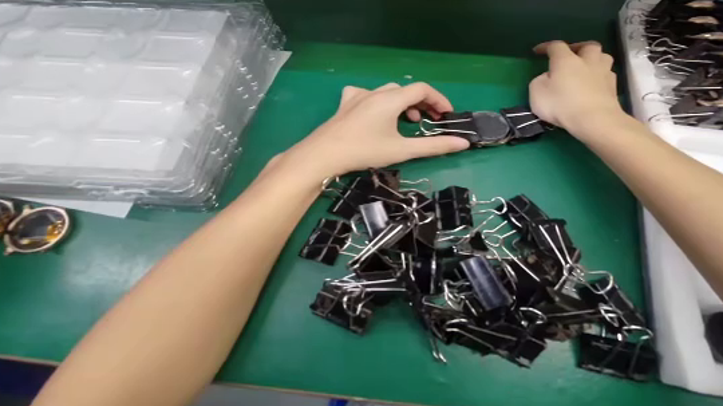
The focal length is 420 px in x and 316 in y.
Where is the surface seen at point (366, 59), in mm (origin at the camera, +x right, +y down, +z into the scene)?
(4, -200, 415)

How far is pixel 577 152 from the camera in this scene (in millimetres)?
360

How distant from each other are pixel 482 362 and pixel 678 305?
0.455ft

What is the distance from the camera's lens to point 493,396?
12.31 inches

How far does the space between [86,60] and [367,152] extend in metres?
0.271

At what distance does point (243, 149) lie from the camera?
38.3 cm

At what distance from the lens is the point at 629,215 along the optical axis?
343mm

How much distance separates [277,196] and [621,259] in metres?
0.267

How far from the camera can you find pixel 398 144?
0.329 m

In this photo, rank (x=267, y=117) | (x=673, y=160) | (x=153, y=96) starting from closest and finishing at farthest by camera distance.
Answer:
(x=673, y=160)
(x=153, y=96)
(x=267, y=117)

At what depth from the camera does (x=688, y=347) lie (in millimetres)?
276

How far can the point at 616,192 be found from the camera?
0.348 m

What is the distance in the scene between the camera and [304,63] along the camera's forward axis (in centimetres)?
41.6

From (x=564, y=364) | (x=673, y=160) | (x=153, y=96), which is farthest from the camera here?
(x=153, y=96)

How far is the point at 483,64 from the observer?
41.6 centimetres

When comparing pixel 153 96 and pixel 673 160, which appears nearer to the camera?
pixel 673 160

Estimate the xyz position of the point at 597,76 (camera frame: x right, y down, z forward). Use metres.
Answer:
(0.205, -0.143, 0.328)

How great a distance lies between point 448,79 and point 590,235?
0.236 m

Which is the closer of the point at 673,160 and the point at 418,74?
the point at 673,160

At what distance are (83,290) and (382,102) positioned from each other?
0.291m

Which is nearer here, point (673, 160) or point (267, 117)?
point (673, 160)

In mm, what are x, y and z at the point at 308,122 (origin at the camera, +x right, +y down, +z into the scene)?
(-50, -101, 390)

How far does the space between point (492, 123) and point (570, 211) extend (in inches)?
4.58
